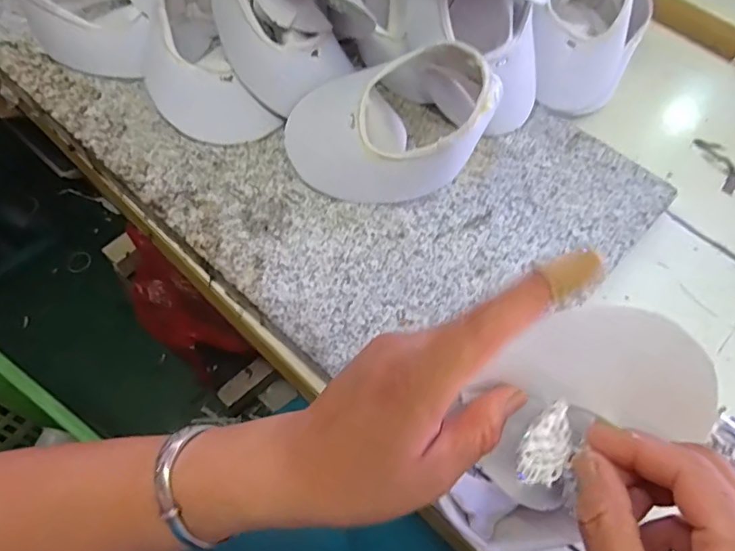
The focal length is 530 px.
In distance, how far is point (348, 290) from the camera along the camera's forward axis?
1.170 feet

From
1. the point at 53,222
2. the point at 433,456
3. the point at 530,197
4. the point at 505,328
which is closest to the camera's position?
the point at 505,328

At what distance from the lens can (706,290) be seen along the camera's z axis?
0.40m

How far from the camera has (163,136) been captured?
1.383 ft

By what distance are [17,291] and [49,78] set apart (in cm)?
93.5

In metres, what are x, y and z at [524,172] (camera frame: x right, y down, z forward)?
(0.122, -0.079, 0.421)

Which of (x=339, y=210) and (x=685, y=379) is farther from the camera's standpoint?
(x=339, y=210)

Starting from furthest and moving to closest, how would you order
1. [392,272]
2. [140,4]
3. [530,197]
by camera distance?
[140,4] → [530,197] → [392,272]

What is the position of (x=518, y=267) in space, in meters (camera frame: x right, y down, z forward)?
(0.106, -0.005, 0.373)

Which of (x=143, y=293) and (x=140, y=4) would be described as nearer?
(x=140, y=4)

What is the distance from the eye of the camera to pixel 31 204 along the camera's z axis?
4.148 ft

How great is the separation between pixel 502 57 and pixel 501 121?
0.156 feet

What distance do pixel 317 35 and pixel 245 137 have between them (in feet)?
0.33

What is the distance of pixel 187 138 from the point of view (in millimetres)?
422

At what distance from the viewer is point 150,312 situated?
109.1 centimetres

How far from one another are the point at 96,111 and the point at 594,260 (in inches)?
15.93

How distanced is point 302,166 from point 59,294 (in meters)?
1.05

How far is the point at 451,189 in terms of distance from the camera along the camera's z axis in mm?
408

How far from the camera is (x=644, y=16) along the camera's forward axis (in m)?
0.50

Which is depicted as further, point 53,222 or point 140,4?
point 53,222

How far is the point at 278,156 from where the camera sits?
41.7 centimetres

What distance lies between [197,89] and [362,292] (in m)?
0.21

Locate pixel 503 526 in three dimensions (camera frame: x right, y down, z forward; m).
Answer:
(0.076, 0.139, 0.284)
